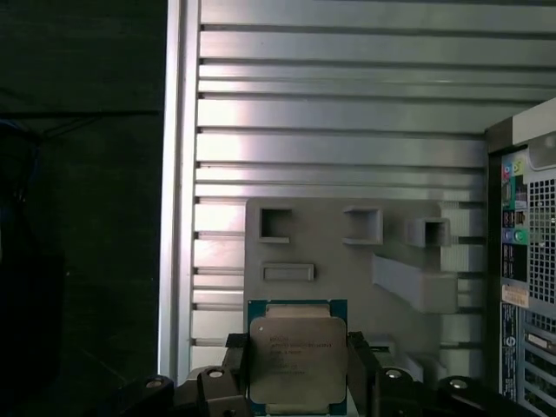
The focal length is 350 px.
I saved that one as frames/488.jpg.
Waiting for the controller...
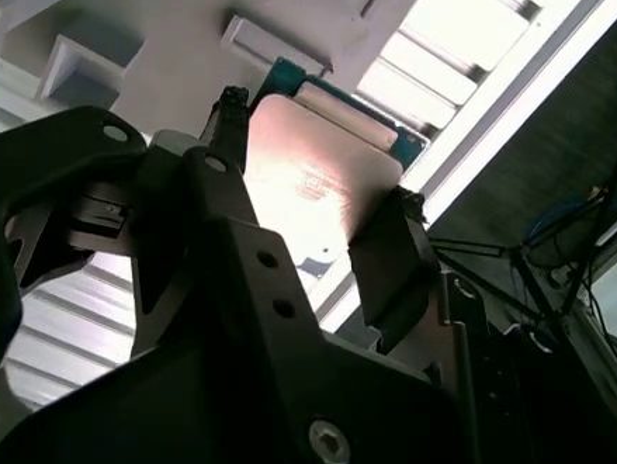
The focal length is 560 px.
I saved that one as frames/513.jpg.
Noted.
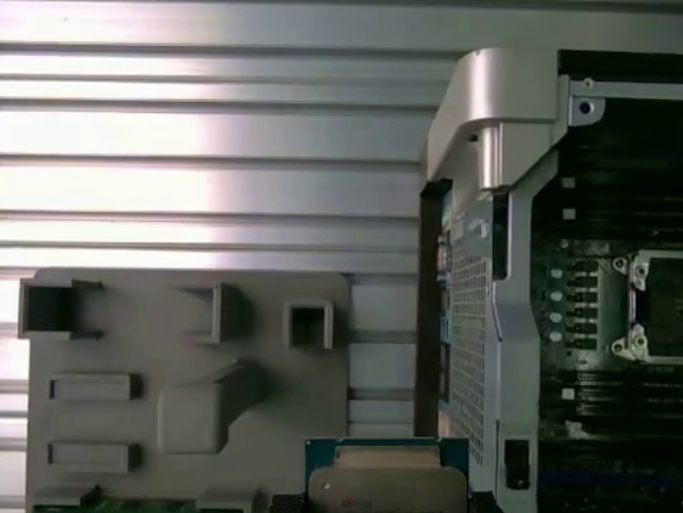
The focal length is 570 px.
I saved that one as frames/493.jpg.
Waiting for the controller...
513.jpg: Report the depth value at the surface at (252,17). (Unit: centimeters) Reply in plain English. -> The estimated depth of the surface at (252,17) from the camera is 27.6 centimeters.
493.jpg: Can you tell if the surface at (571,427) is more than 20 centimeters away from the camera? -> Yes
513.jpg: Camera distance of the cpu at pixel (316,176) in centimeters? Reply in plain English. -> Measured from the camera, the cpu at pixel (316,176) is 14.8 centimeters away.
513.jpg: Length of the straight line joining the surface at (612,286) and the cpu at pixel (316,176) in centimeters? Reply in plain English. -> Straight-line distance, the surface at (612,286) to the cpu at pixel (316,176): 137.8 centimeters.
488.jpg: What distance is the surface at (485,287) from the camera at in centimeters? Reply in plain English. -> Measured from the camera, the surface at (485,287) is 37.8 centimeters away.
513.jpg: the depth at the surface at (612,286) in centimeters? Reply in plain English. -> The surface at (612,286) has a depth from the camera of 133.0 centimeters.
